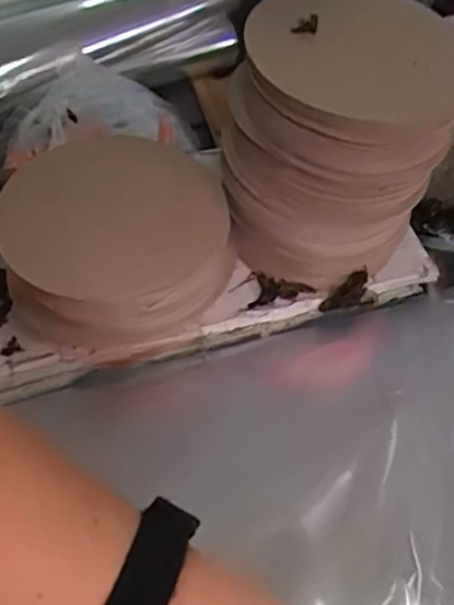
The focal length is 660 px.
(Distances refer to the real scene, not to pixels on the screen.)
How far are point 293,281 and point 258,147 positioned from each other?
110mm

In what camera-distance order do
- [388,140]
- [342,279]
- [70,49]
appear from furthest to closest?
[70,49]
[342,279]
[388,140]

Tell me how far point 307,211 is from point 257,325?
94 mm

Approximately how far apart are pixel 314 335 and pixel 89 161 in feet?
0.65

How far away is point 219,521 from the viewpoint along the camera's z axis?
43.8cm

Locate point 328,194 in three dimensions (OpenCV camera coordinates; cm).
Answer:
(6.4, -6.8, 41.3)

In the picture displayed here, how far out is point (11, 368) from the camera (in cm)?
43.9

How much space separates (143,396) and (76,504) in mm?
223

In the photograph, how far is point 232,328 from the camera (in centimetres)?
47.0

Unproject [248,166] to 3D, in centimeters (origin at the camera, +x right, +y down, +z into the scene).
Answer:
(1.4, -8.7, 42.4)

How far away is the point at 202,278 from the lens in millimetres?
423

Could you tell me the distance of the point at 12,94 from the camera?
651mm

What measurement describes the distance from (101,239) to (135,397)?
0.11m

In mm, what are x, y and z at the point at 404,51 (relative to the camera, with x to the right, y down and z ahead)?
(109, -154, 404)

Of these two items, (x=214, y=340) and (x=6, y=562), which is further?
(x=214, y=340)

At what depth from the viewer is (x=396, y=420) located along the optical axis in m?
0.44

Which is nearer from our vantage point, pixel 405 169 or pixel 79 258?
pixel 405 169

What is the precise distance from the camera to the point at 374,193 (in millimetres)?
409

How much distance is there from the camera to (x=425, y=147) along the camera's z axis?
40.1cm

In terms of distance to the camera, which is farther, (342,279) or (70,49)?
(70,49)

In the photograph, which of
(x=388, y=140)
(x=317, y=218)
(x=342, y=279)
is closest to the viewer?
(x=388, y=140)

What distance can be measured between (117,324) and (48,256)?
3.71 inches

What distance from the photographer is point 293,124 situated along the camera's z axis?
0.38 m
